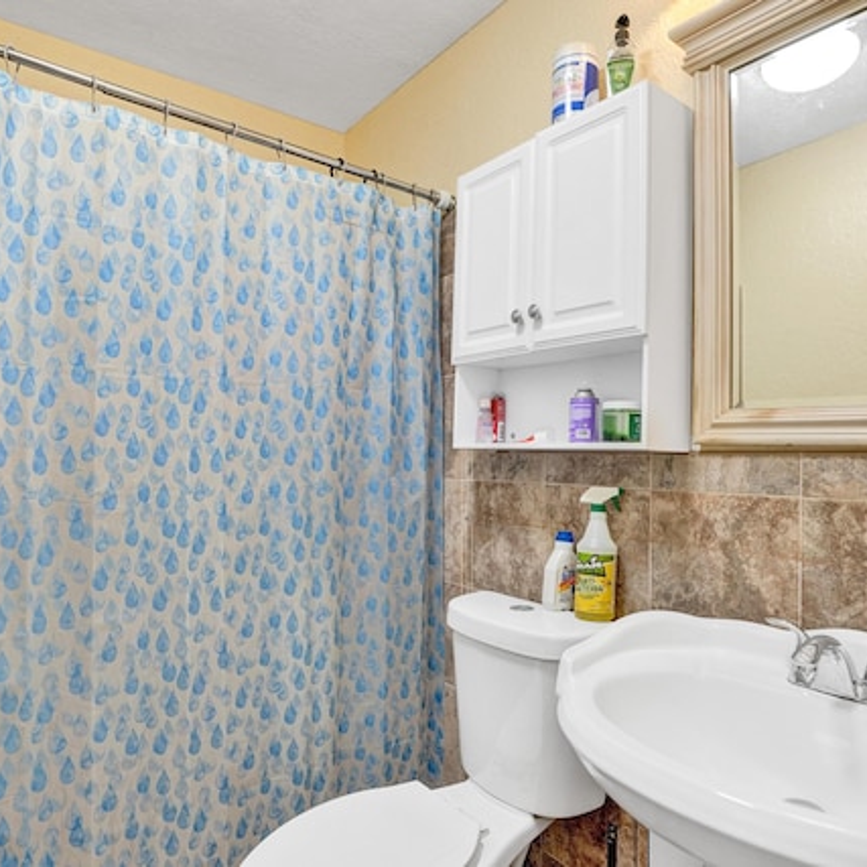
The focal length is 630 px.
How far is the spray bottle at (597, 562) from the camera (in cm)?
133.3
